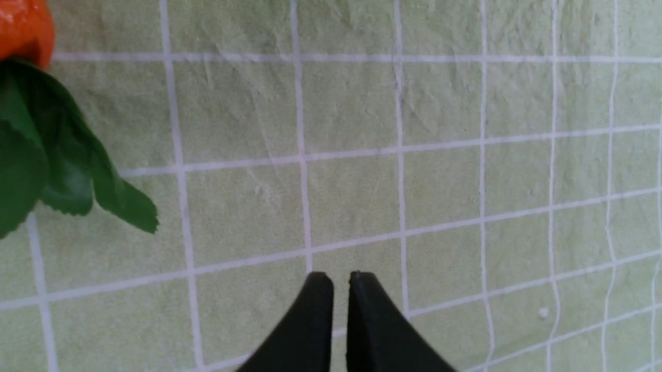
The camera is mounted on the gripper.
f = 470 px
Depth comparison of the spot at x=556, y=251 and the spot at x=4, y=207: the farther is the spot at x=556, y=251.
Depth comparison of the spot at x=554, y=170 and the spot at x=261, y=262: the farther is the spot at x=554, y=170.
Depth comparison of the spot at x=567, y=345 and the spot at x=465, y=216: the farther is the spot at x=567, y=345.
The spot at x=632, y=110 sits 10.8 in from the camera.
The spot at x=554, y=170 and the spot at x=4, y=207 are 9.6 in apart.
